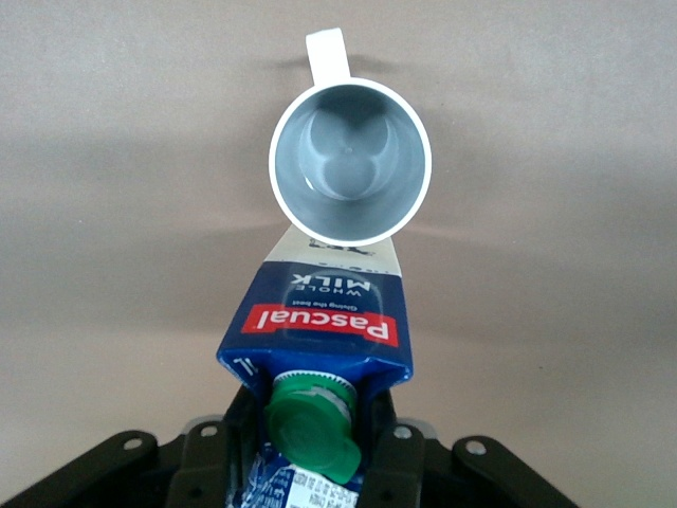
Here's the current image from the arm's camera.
For the cup, the width is 7.8 cm.
